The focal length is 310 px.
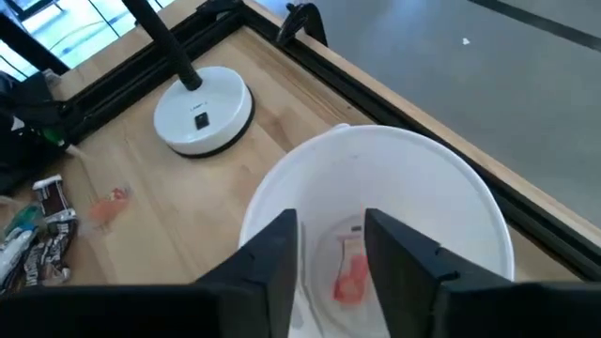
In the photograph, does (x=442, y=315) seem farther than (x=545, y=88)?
No

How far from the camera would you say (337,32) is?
1.781 metres

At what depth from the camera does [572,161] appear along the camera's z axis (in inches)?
44.67

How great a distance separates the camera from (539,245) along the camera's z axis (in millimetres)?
247

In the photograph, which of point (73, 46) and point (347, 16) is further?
point (73, 46)

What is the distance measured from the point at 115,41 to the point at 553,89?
1.597 meters

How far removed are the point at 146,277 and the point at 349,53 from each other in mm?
1609

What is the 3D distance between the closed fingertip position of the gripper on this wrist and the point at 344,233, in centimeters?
15.2

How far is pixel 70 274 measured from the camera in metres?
0.336

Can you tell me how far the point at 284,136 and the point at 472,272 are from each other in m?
0.311

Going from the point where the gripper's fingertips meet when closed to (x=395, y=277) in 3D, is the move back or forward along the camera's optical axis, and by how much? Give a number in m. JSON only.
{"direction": "back", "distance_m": 0.032}

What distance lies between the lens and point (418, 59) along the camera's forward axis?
1.544 m

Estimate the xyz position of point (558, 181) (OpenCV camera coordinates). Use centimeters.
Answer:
(92.6, 4.5, 111.0)

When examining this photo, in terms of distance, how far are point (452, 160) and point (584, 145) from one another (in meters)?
1.384

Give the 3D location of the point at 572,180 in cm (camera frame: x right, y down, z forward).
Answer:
(97.0, 4.1, 110.2)

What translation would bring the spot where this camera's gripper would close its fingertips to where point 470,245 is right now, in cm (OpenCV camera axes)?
(8.3, 2.5, 6.4)

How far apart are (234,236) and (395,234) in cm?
25.8

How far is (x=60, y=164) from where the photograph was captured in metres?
0.427

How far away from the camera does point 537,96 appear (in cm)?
129.7

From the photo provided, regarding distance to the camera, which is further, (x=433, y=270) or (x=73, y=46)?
(x=73, y=46)

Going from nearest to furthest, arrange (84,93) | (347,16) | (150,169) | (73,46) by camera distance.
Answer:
(150,169)
(84,93)
(347,16)
(73,46)

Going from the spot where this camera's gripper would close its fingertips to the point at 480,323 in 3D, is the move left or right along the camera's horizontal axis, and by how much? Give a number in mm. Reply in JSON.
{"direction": "right", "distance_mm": 16}

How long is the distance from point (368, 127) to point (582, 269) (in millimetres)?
199

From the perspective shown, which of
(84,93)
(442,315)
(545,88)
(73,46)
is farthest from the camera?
(73,46)

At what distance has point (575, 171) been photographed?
3.660ft

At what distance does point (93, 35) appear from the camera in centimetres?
223.3

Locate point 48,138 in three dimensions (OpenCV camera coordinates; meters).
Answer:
(-0.353, -0.042, 0.411)
